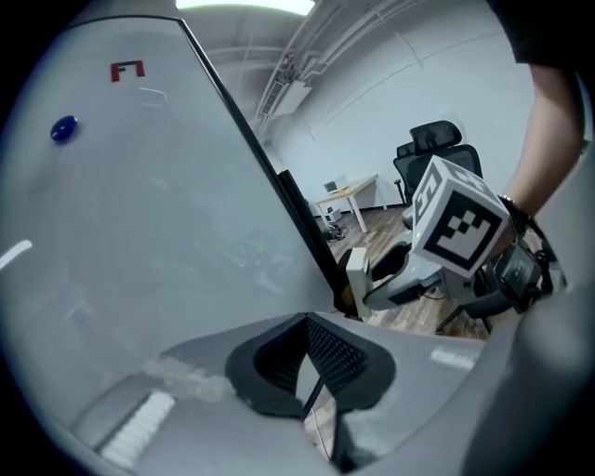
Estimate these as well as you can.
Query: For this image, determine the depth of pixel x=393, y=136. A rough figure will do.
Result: Close to 165 centimetres.
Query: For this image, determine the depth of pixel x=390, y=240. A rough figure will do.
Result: Close to 172 centimetres.
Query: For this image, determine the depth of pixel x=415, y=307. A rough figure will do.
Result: Close to 85 centimetres.
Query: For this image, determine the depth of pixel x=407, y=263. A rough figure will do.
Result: Close to 14 centimetres.
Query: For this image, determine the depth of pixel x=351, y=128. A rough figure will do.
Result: Close to 205 centimetres.
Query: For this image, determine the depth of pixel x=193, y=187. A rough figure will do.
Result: Close to 12 centimetres.
